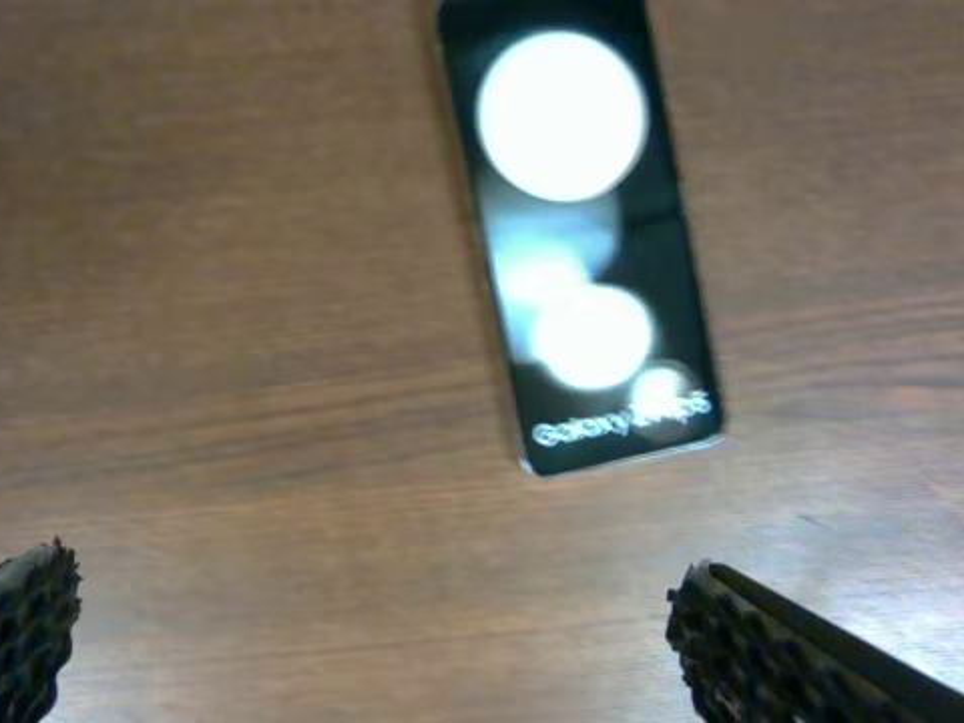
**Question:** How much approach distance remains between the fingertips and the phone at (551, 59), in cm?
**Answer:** The remaining forward travel before the fingers are even with the phone at (551, 59) is 17.1cm.

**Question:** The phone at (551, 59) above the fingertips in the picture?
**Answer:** Yes.

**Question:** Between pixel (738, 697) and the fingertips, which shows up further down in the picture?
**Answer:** Pixel (738, 697) is further down in the picture.

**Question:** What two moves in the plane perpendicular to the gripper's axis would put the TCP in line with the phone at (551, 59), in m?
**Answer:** The in-plane displacement from the gripper axis to the phone at (551, 59) amounts to 0.055m right and 0.068m up.

